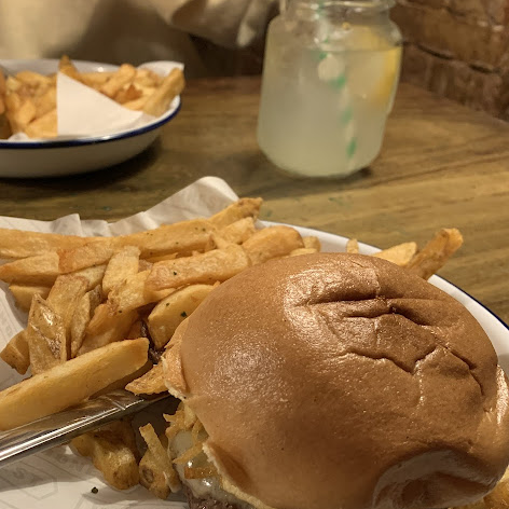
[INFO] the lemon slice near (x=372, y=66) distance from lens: 0.602m.
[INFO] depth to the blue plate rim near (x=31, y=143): 0.571m.
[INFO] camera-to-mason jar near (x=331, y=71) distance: 0.599m.
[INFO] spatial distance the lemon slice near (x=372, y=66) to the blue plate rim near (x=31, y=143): 0.215m.
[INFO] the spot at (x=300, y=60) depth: 0.611m.
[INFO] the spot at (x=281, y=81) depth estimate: 0.624m.
